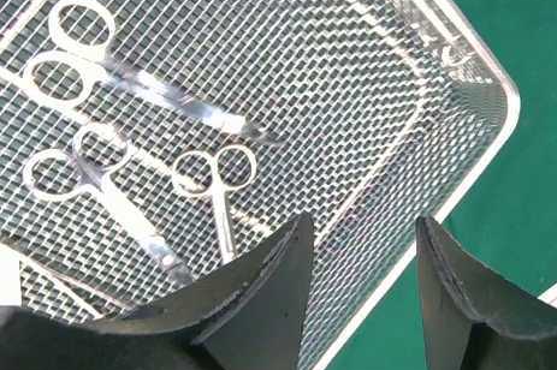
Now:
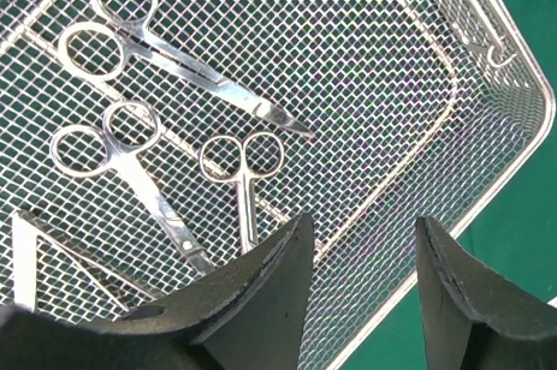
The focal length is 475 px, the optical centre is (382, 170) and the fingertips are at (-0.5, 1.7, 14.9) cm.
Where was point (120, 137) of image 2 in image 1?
[91, 160]
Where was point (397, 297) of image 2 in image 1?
[375, 298]
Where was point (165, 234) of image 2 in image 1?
[144, 251]
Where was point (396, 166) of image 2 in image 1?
[370, 170]
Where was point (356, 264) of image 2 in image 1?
[337, 268]
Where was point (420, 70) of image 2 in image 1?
[384, 74]
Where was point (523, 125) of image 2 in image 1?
[490, 120]
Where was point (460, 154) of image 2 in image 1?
[432, 153]
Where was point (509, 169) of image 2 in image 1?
[478, 165]
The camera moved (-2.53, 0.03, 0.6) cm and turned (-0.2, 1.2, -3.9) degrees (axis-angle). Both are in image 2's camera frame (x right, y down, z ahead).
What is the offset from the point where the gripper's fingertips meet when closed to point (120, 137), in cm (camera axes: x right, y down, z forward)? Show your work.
Same point in image 1: (91, 160)
Lens distortion: small
With the camera's turn undone = (91, 160) rotated by (0.2, -1.2, 3.9) degrees = (79, 138)
Shift in x = 79 - 120 = -41 px
Pixels from centre = 79 - 382 = -303 px
Depth = (focal length * move right - pixels from centre * move ahead) / shift = (475 * (-2.53) - (-303) * 0.6) / (-41) = (-1201.75 - (-181.8)) / (-41) = -1019.95 / (-41) = 24.9 cm
Right of the camera ~ -13.9 cm
Down from the camera ~ -1.8 cm
From the fingertips = (right, down, depth) - fingertips = (-13.9, -1.8, 24.9) - (-0.5, 1.7, 14.9) = (-13.4, -3.5, 10.0) cm
Would the fingertips close on that exact spot? no
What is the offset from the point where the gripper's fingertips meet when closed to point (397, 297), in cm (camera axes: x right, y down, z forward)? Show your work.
Same point in image 1: (375, 298)
Lens distortion: small
With the camera's turn undone = (375, 298) rotated by (0.2, -1.2, 3.9) degrees = (356, 295)
Shift in x = 356 - 397 = -41 px
Pixels from centre = 356 - 382 = -26 px
Depth = (focal length * move right - pixels from centre * move ahead) / shift = (475 * (-2.53) - (-26) * 0.6) / (-41) = (-1201.75 - (-15.6)) / (-41) = -1186.15 / (-41) = 28.9 cm
Right of the camera = (x - centre x) * depth / focal length = (397 - 382) * 28.9 / 475 = 0.9 cm
Down from the camera = (y - centre y) * depth / focal length = (297 - 170) * 28.9 / 475 = 7.7 cm
From the fingertips = (right, down, depth) - fingertips = (0.9, 7.7, 28.9) - (-0.5, 1.7, 14.9) = (1.4, 6.0, 14.0) cm
Would the fingertips close on that exact spot? no
